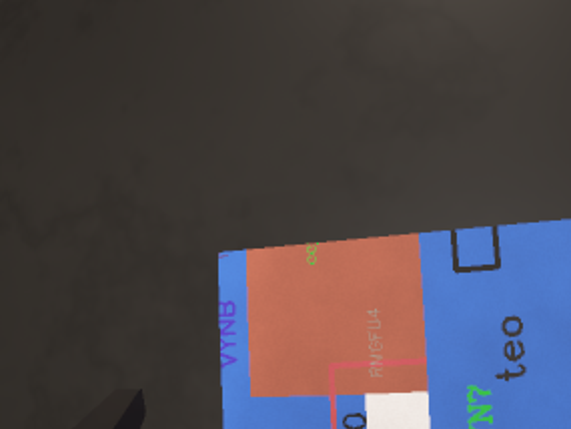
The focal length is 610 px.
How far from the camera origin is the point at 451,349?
179 millimetres

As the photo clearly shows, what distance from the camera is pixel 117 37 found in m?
0.266

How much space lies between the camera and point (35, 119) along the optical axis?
273 mm

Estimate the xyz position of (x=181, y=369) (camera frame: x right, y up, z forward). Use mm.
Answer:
(-39, -57, 220)

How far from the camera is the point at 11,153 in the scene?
0.900ft

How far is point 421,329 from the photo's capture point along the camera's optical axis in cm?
18.3

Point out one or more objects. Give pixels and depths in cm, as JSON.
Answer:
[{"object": "book", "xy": [479, 407], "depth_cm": 17.2}]

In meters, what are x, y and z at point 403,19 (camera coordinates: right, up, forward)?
(0.043, 0.074, 0.220)

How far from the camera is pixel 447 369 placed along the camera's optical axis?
17.8 cm

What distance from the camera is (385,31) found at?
0.726 ft

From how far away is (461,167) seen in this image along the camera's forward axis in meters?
0.201
